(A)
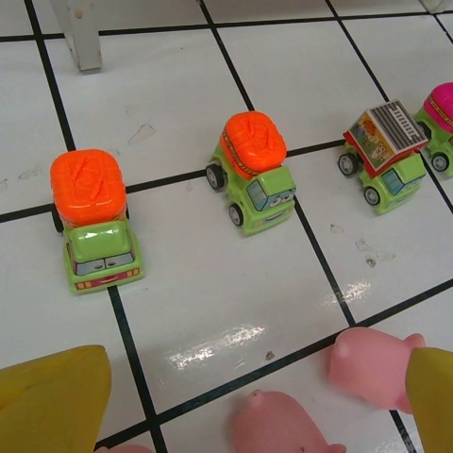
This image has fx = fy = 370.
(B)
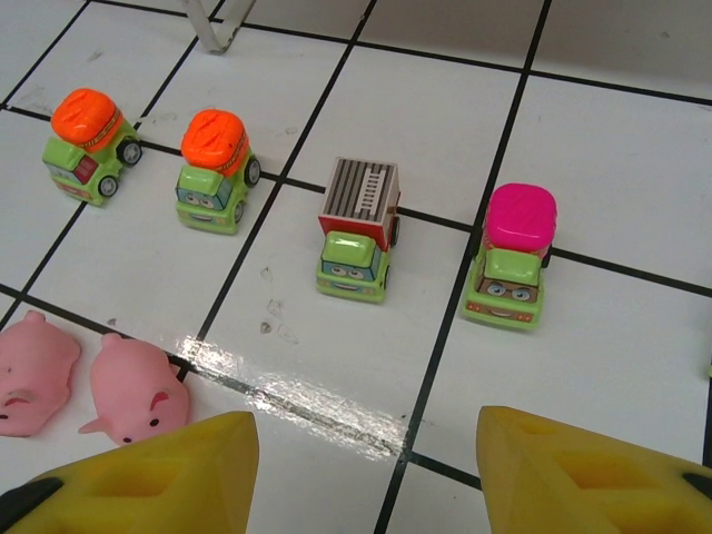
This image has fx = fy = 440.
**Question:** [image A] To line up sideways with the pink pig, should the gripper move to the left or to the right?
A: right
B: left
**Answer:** A

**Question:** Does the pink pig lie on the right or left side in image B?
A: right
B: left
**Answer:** B

